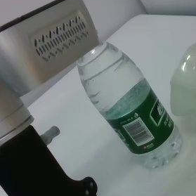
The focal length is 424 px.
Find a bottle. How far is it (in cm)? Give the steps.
Pixel: (133, 107)
Opposite edges: (107, 121), (152, 91)
Span in pixels = √((152 - 107)² + (121 - 91)²) = 54 px
Physical span ≈ 5.7 cm
Depth = focal length × physical span / span in pixels = 424 × 5.7 / 54 = 44.8 cm
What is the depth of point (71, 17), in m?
0.305
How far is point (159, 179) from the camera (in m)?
0.462
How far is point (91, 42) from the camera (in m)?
0.324
